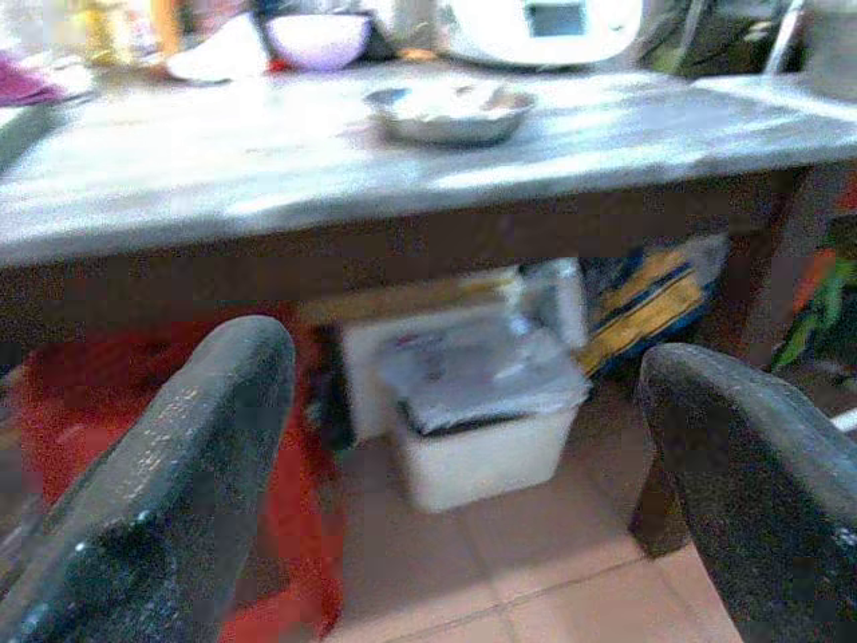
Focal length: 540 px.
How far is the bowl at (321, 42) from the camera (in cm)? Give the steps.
Physical size ≈ 13.6 cm
Opposite edges: (272, 42), (366, 42)
Size in pixels = 366 − 272 = 94 px
Distance = focal length × physical size ÷ size in pixels = 540 × 13.6 ÷ 94 = 78.1 cm
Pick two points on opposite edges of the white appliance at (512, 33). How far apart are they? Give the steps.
Physical size ≈ 31.1 cm
Opposite edges: (437, 33), (638, 33)
Size in pixels = 638 − 437 = 201 px
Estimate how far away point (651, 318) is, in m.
0.952
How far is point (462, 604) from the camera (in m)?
0.863
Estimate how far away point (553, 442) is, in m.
0.979
